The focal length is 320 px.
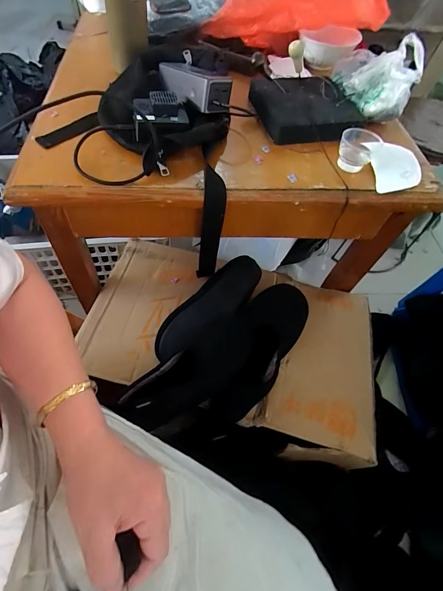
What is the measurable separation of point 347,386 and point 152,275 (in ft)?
1.38

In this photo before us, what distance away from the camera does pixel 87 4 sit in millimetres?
657

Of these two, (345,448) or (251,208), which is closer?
(251,208)

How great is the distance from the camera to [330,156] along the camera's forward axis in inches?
18.77

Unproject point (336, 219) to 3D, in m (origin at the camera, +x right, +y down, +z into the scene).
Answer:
(0.171, -0.118, 0.482)

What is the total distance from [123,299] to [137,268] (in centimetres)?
8.1

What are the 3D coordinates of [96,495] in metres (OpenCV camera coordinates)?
(-0.103, 0.160, 0.269)

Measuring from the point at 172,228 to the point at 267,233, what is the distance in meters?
0.16

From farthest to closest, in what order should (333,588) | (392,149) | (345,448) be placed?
(345,448)
(392,149)
(333,588)

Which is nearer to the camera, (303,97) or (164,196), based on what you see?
(164,196)

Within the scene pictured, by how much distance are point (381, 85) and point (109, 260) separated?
0.68 m

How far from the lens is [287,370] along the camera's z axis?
598 mm

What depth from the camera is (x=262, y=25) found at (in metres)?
0.57

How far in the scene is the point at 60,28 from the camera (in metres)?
1.56

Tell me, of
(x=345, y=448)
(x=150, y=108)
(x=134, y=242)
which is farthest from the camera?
(x=134, y=242)

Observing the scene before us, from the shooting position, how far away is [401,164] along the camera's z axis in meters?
0.48

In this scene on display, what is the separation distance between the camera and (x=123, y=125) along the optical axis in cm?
43.1

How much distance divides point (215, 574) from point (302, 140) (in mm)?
553

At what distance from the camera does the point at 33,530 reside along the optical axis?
317 mm

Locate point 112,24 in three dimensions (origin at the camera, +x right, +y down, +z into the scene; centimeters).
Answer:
(-19.8, -49.3, 50.8)

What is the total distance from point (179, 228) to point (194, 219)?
0.04 m

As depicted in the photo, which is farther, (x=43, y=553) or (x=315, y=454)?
(x=315, y=454)

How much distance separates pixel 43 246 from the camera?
692 millimetres
